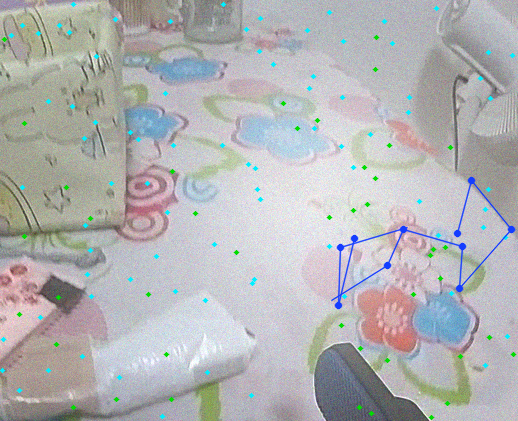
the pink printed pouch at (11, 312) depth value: 176 mm.
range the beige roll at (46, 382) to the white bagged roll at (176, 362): 47 mm.
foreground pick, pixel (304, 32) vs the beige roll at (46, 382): The beige roll at (46, 382).
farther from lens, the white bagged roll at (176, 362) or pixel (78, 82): Pixel (78, 82).
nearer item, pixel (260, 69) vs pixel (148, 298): Pixel (148, 298).
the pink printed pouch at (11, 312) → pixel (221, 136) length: 210 mm.
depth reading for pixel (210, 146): 332 mm.
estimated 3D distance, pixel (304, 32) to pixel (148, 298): 626 mm.
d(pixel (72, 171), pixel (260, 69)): 313 mm.
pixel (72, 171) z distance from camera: 215 mm.
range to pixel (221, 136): 346 mm.
